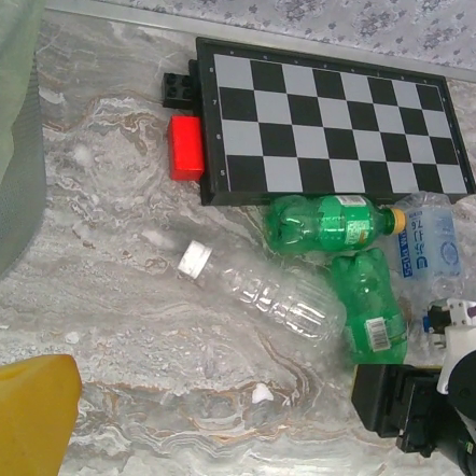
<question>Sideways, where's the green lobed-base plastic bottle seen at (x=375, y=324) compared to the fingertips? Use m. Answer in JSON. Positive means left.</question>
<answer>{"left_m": -0.086}</answer>
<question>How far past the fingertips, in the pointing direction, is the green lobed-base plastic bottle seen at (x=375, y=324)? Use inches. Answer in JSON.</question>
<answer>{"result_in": 10.3}</answer>
